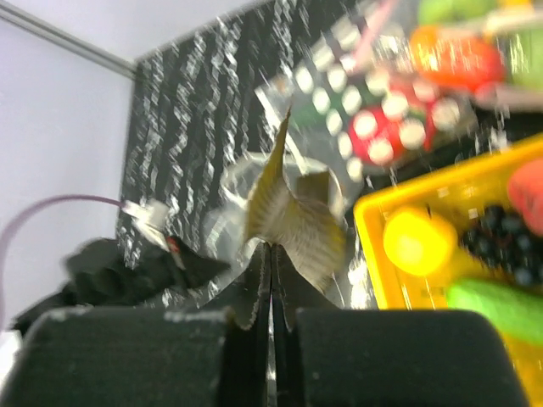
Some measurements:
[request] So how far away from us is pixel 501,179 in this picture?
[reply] Its depth is about 37.4 cm.
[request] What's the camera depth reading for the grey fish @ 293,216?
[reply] I'd estimate 14.9 cm.
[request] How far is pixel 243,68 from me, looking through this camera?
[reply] Maybe 66.5 cm.
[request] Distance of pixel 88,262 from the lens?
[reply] The depth is 40.8 cm.
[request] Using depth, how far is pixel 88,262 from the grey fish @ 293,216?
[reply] Around 35.8 cm.
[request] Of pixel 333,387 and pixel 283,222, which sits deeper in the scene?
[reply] Pixel 283,222, I'd say.
